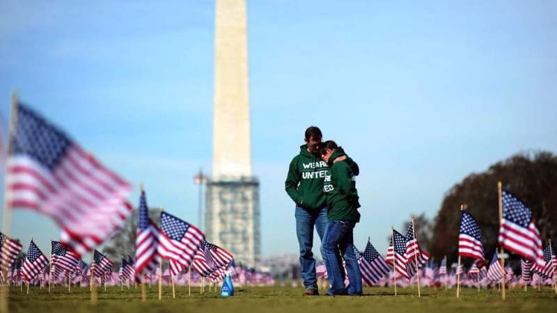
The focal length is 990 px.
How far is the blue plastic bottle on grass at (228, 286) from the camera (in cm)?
1604.7
